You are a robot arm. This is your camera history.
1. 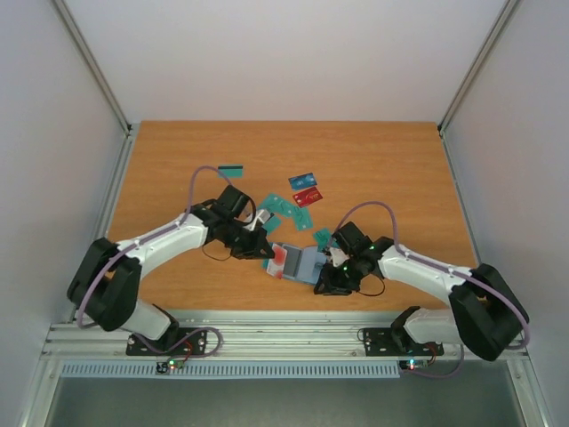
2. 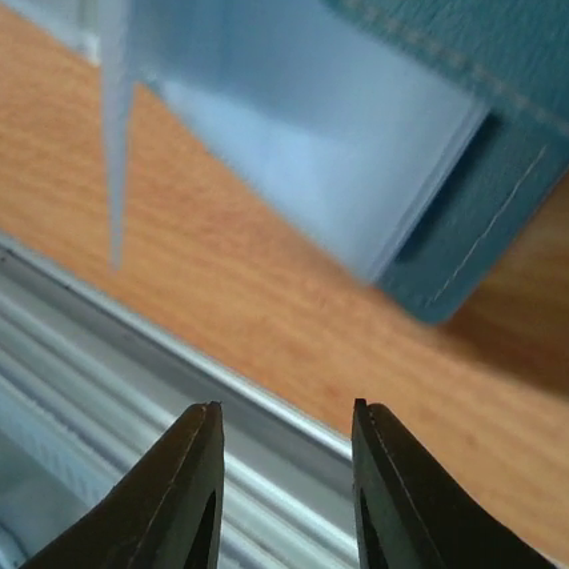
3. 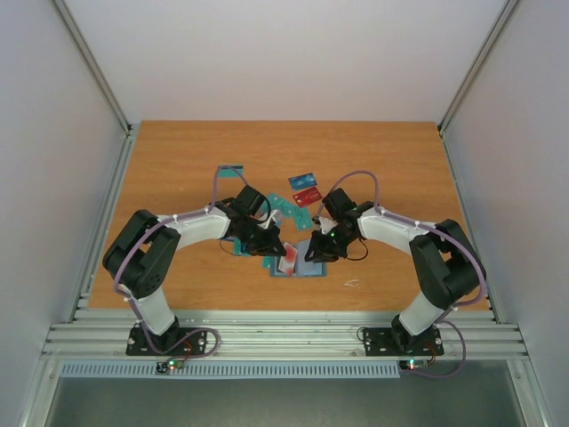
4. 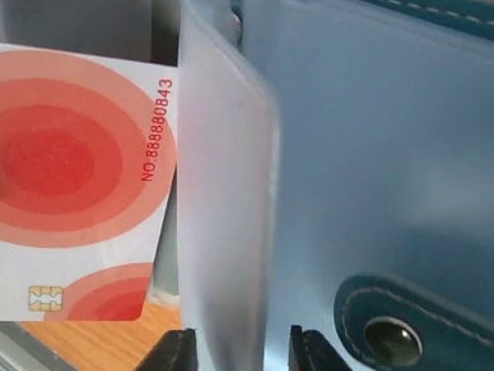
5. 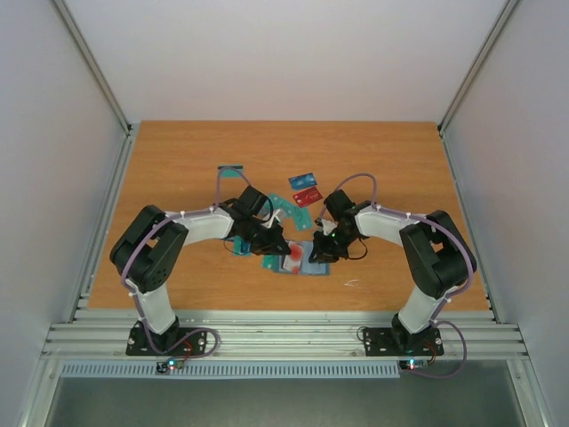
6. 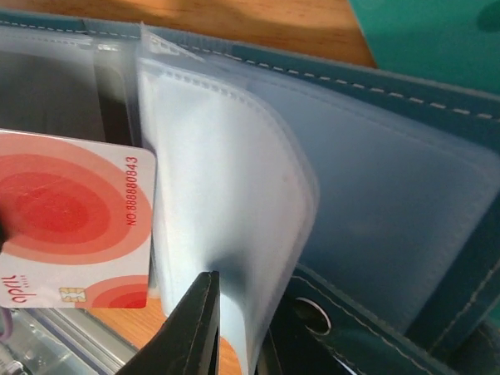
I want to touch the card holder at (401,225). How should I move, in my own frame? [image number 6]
3.3 cm right, 3.5 cm up, 1.8 cm back

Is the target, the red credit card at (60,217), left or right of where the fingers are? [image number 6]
Left

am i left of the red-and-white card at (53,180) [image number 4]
No

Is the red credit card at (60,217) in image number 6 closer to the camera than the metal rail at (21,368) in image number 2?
Yes

